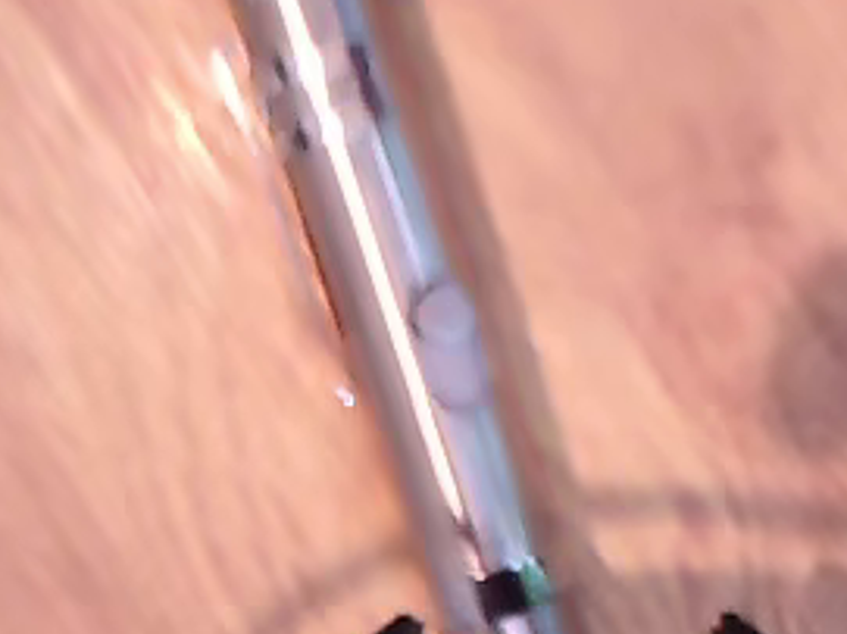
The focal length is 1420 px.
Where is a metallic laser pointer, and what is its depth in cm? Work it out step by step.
Position in the image: (404, 310)
Endpoints: (322, 279), (438, 240)
Apparent size = √((438 - 322)² + (279 - 240)²) = 122 px
Actual size ≈ 1.4 cm
Depth = focal length × actual size / apparent size = 1420 × 1.4 / 122 = 16.3 cm
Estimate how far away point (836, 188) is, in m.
0.168
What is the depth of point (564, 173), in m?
0.169
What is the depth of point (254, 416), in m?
0.173
